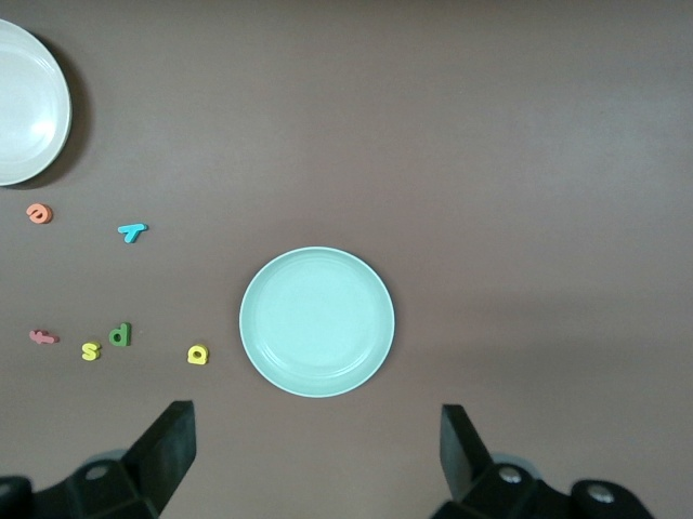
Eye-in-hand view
how far away is the surface at 635,407 from the surface at 279,121
Use inches. Answer: 24.1 inches
Taking depth into account, what's the distance between the surface at 558,430 and the green plate near 316,322? Use inches. Answer: 14.4 inches
Estimate the real-world distance between the surface at 319,226 and the surface at 37,103. Use inches. Answer: 15.2 inches
Not the pixel distance, the real one: how far is the surface at 121,18 from the surface at 588,214? Use inches. Answer: 25.3 inches
Where along the depth axis is the green plate near 316,322, counting from the camera? Use inches. Answer: 21.9 inches
What's the z-distance of the surface at 588,214 from the camera? Use inches. Answer: 21.3 inches
From this vantage point, how far off is the surface at 635,407? Use inches. Answer: 22.4 inches
For this image, determine the depth of the surface at 279,121. Use inches. Answer: 20.9 inches
